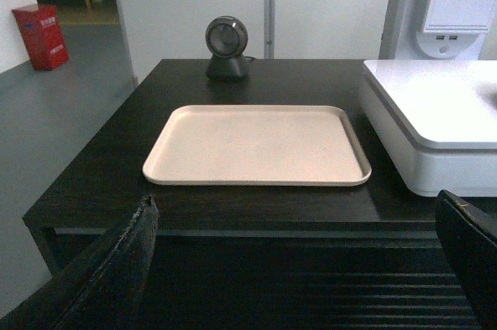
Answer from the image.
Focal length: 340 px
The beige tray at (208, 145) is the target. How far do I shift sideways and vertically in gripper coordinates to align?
left: 9.2 centimeters, down: 20.1 centimeters
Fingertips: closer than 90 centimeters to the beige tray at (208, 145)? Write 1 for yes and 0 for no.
1
